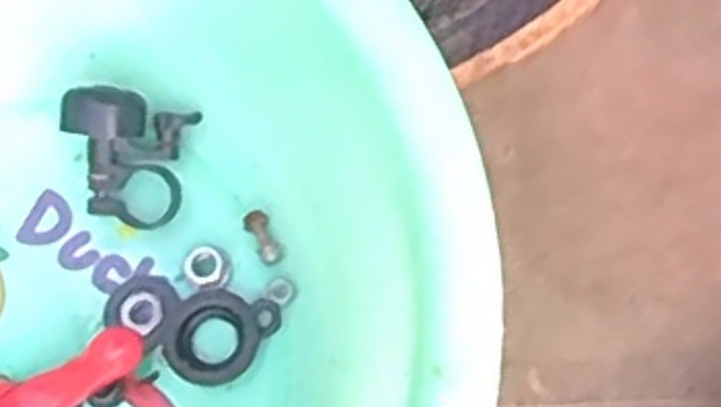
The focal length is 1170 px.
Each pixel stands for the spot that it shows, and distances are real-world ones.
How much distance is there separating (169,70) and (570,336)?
7.56 inches

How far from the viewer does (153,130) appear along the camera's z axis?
0.468 meters

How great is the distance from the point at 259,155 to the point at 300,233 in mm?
37

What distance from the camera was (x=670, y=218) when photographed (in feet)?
1.529

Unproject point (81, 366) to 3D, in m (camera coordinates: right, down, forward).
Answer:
(-0.102, 0.060, 0.432)

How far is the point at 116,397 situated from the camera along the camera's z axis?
17.49 inches

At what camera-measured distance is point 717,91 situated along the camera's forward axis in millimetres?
482

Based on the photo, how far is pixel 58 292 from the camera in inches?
18.28

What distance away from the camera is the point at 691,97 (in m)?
0.481

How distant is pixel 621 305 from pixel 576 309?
0.70 inches

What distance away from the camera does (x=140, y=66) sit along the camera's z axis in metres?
0.476

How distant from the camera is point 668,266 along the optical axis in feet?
1.509

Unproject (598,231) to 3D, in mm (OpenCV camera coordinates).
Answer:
(95, 11, 465)

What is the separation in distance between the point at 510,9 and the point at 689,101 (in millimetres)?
88

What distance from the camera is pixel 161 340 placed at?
0.449 metres

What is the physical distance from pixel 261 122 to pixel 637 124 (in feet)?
0.507

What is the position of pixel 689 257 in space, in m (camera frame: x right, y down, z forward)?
(0.130, 0.022, 0.460)

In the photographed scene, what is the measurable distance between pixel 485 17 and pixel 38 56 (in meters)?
0.183
